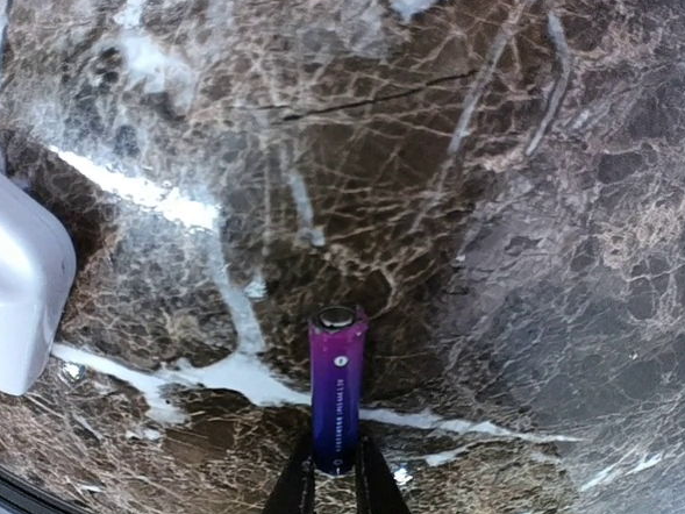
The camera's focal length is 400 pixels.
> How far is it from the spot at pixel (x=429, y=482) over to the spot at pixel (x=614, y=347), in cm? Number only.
6.4
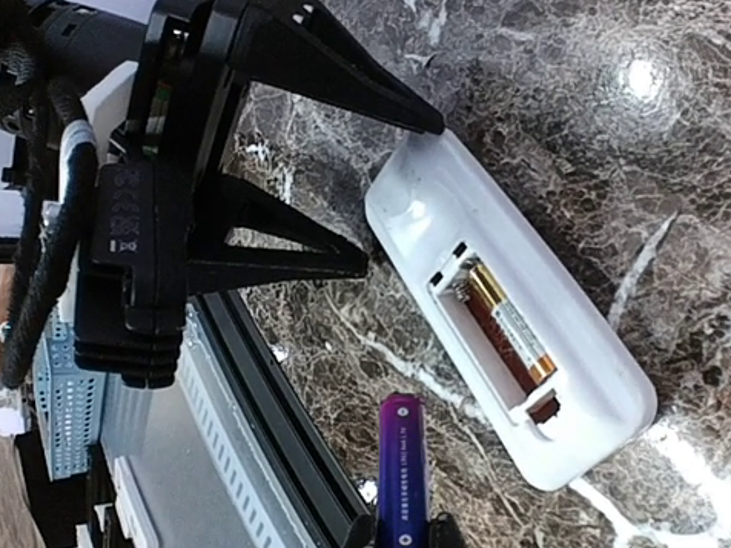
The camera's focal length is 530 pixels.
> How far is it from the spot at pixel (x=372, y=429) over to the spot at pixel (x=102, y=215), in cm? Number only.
16.0
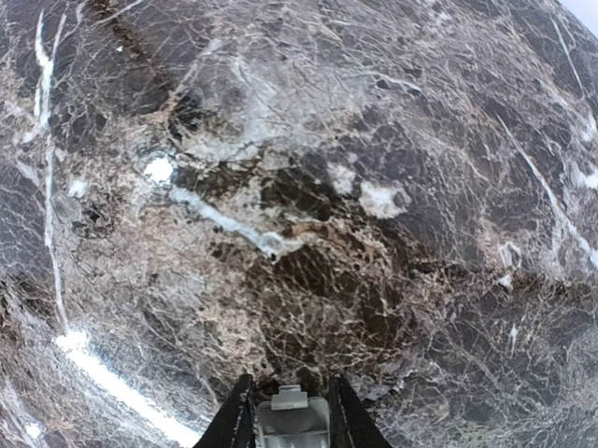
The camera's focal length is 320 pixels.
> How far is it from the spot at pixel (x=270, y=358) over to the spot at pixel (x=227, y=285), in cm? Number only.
2.8
